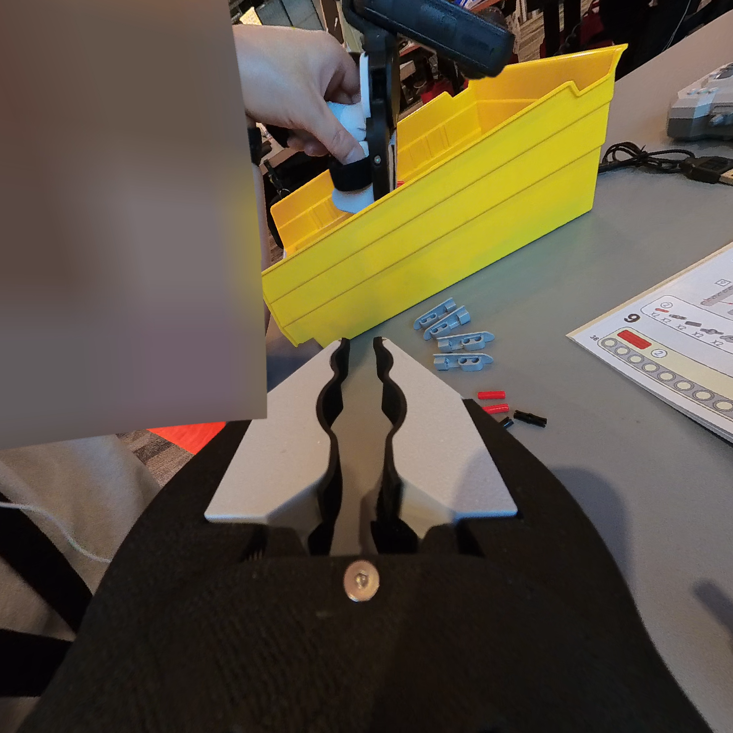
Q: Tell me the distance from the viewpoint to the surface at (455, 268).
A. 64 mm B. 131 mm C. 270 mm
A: C
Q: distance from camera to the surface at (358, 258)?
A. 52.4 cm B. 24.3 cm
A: B
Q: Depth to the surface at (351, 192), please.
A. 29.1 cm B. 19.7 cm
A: A
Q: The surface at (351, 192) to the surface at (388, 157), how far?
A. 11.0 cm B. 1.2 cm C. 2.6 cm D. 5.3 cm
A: D
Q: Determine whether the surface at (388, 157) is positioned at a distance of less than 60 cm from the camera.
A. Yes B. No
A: A
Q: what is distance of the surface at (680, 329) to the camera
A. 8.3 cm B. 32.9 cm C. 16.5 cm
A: C
